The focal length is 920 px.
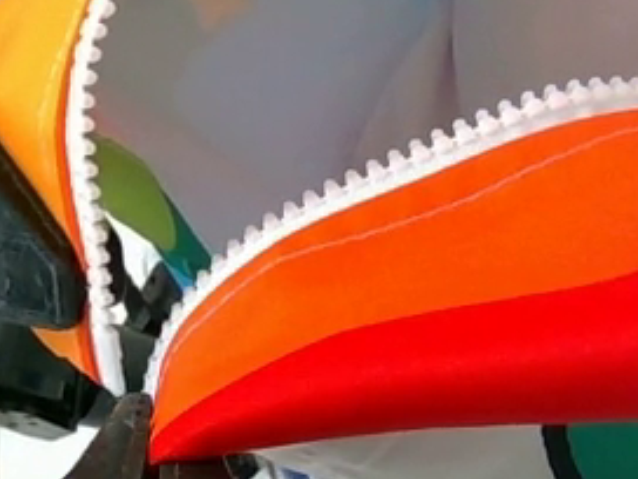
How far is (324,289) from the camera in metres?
0.133

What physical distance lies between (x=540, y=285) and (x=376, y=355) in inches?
1.01

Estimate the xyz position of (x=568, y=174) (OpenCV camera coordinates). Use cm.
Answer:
(3.6, -0.9, 14.1)

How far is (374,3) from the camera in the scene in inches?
7.93

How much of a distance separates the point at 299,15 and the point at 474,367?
0.315 ft

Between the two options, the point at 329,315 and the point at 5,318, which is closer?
the point at 329,315

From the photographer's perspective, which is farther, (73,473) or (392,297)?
(392,297)

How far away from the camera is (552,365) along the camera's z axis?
12.5cm

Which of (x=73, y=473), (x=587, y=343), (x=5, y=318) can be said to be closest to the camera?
(x=73, y=473)

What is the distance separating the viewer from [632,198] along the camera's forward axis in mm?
138

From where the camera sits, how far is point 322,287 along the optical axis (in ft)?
0.437

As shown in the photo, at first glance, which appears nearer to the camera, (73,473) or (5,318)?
(73,473)

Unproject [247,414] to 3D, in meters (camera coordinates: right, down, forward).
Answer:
(-0.009, 0.023, 0.119)

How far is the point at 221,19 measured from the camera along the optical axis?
183mm

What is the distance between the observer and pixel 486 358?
0.125 meters

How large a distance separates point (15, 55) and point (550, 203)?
9.0cm

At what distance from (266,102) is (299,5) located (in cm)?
2.0

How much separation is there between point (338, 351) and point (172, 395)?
2.3 centimetres

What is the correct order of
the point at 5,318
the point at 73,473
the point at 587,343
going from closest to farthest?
1. the point at 73,473
2. the point at 587,343
3. the point at 5,318

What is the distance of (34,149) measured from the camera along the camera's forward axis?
149 millimetres

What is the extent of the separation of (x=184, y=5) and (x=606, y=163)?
0.273 ft

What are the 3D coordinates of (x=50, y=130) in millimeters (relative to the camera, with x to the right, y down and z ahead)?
(-43, -17, 144)

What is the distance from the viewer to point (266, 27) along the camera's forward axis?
19.0 centimetres
